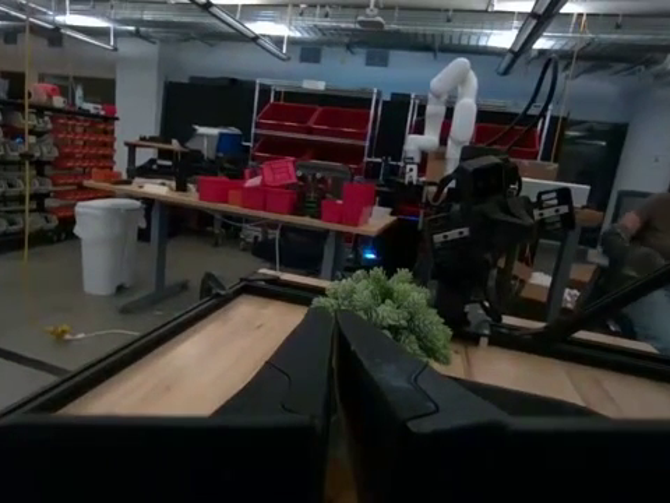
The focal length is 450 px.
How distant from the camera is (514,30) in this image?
418.8 centimetres

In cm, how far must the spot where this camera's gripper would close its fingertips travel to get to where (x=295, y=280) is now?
78.2

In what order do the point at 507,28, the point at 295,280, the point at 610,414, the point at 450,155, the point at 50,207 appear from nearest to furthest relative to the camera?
the point at 610,414 < the point at 295,280 < the point at 450,155 < the point at 50,207 < the point at 507,28

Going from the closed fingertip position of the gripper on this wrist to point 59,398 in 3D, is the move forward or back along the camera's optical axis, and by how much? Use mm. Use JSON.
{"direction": "forward", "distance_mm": 305}

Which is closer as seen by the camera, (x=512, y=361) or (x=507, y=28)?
(x=512, y=361)

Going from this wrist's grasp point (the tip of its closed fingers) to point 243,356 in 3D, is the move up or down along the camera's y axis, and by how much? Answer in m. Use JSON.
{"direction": "down", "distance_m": 0.120}

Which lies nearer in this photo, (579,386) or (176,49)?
(579,386)

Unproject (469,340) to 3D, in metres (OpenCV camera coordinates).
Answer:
(0.219, 0.146, 0.760)

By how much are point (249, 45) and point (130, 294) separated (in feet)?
10.586

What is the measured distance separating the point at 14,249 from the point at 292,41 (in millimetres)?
3364

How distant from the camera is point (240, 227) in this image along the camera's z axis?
12.805ft

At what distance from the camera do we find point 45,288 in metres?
2.730

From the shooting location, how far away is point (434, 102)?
7.634 feet

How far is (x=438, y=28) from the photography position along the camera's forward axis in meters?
4.303

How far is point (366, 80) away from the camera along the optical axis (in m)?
4.798

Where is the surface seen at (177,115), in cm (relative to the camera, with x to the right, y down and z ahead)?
(-151.4, -130.8, 423.8)

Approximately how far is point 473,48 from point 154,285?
381.6 cm

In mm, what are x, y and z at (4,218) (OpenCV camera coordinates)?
(-2565, -256, 3293)

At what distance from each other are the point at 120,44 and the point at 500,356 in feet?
17.778

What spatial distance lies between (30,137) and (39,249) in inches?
34.95

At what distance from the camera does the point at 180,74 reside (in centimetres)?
487.2

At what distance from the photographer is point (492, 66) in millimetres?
4715

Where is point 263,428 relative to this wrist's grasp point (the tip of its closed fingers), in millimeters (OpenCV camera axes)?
(-7, -6, -74)

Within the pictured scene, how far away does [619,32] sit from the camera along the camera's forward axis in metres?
4.008

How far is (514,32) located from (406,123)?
5.372ft

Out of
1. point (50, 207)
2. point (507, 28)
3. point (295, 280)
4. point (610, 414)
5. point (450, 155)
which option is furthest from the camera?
point (507, 28)
